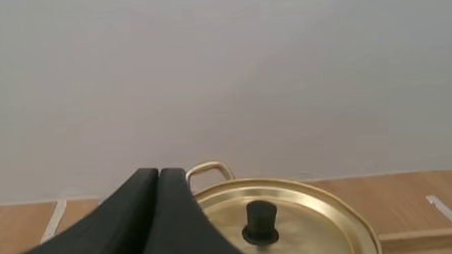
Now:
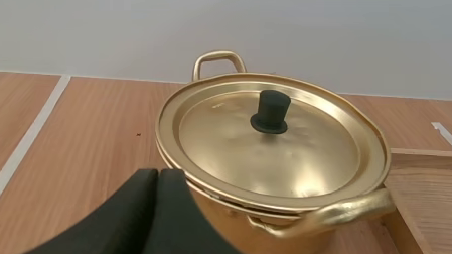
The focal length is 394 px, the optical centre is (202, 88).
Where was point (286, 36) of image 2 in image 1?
[269, 133]
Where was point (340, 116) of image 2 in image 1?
[330, 213]
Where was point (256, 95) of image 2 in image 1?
[244, 204]
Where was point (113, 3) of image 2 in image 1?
[101, 126]
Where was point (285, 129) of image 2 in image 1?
[277, 237]
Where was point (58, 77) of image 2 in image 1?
[55, 203]
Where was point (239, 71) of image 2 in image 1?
[227, 179]
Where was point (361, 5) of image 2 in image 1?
[333, 94]
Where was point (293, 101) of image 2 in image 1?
[283, 203]
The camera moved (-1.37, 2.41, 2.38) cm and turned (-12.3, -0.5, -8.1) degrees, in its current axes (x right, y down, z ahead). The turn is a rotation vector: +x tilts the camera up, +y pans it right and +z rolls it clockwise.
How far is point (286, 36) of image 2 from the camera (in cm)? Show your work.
In image 1: (269, 133)
Lens distortion: small
Corrected for the turn = (269, 133) rotated by (12.3, 0.5, 8.1) degrees = (271, 58)
Disparity in y = 58 - 36 = 22 px
Pixels from centre = 58 - 88 = -30 px
Depth = (focal length * move down - pixels from centre * move ahead) / disparity = (394 * 2.41 - (-30) * 2.38) / 22 = (949.54 - (-71.4)) / 22 = 1020.94 / 22 = 46.4 cm
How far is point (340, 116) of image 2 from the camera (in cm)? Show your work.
In image 1: (330, 213)
Lens distortion: small
Corrected for the turn = (330, 213) rotated by (12.3, 0.5, 8.1) degrees = (315, 141)
Disparity in x = 315 - 340 = -25 px
Pixels from centre = 315 - 202 = 113 px
Depth = (focal length * move right - pixels from centre * move ahead) / disparity = (394 * (-1.37) - 113 * 2.38) / (-25) = (-539.78 - 268.94) / (-25) = -808.72 / (-25) = 32.3 cm
